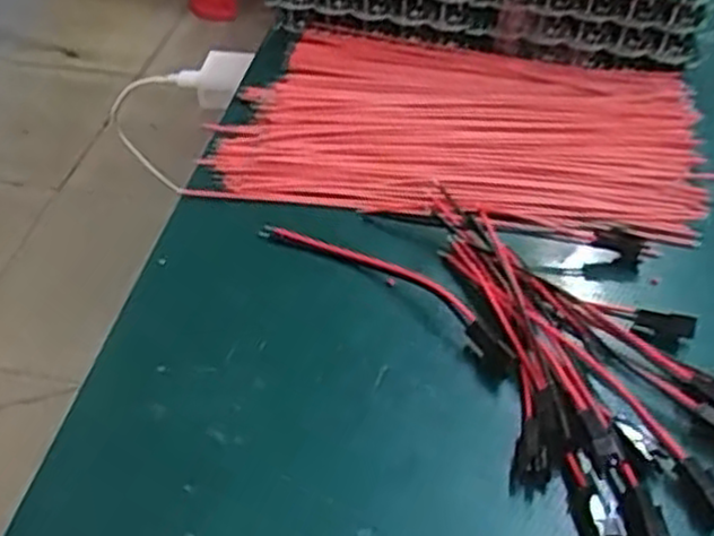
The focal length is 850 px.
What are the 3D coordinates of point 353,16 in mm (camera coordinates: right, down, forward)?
(-2, -120, 406)

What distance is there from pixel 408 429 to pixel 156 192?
1152 mm

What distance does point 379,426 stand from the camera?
24.9 centimetres

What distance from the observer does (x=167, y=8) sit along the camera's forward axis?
185.0cm

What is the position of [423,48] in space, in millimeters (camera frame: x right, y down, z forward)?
(31, -103, 401)

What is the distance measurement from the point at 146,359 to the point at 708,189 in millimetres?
230

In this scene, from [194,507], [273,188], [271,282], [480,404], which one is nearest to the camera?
[194,507]

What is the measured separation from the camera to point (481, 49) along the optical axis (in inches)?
15.92

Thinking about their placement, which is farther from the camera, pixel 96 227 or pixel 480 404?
pixel 96 227

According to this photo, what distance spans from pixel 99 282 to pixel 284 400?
1.134 metres

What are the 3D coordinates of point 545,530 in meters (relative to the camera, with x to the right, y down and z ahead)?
(0.050, 0.070, 0.228)

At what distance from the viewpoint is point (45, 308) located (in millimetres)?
1288

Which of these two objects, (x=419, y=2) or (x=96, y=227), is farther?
(x=96, y=227)

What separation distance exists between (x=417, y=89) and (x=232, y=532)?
0.211 meters

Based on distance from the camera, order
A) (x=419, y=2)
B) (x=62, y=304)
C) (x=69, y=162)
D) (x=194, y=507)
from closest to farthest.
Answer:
1. (x=194, y=507)
2. (x=419, y=2)
3. (x=62, y=304)
4. (x=69, y=162)

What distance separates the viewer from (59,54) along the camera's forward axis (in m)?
1.688

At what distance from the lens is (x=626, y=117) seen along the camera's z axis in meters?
0.371

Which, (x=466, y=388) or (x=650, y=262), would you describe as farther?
(x=650, y=262)

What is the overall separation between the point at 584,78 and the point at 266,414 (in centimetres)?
23.3

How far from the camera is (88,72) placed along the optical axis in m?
1.647

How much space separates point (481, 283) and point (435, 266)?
20 mm

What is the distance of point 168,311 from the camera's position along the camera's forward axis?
0.272 metres

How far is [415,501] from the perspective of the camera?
230 mm
